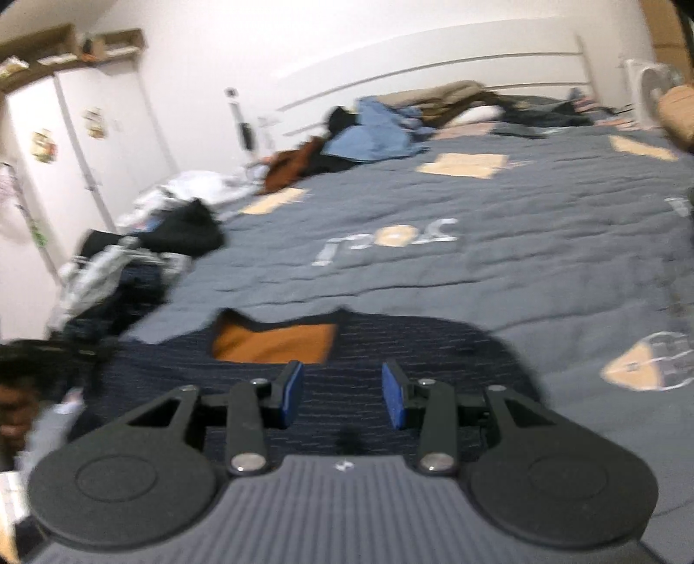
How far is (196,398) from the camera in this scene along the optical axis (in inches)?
3.21

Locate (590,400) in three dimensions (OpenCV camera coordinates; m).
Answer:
(0.167, 0.074, 0.161)

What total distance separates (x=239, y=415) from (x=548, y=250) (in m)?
0.35

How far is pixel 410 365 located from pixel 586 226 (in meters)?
0.31

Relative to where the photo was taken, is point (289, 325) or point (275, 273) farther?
point (275, 273)

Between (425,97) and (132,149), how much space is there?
2.05 metres

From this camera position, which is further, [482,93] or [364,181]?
[482,93]

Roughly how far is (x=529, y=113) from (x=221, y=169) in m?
1.99

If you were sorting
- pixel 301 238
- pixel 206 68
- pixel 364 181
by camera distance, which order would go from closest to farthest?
pixel 301 238, pixel 364 181, pixel 206 68

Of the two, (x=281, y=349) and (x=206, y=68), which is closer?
(x=281, y=349)

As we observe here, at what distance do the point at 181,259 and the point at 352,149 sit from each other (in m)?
0.66

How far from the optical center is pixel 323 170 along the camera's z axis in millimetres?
1021

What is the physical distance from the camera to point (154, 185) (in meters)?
2.06

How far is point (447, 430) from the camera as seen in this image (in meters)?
0.07

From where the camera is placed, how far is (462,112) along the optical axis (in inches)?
45.59

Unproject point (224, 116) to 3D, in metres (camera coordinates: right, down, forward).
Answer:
(-0.807, -1.192, 1.851)

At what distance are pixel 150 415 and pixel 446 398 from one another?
0.270ft

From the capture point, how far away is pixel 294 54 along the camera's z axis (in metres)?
1.47

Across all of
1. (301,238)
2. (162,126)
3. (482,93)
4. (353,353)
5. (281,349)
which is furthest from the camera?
(162,126)

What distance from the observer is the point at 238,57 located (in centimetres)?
157.1

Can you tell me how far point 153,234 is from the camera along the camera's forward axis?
24.50 inches

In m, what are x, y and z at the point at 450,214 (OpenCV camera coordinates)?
(0.160, -0.115, 0.455)

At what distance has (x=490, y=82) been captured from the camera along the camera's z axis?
120.7 centimetres
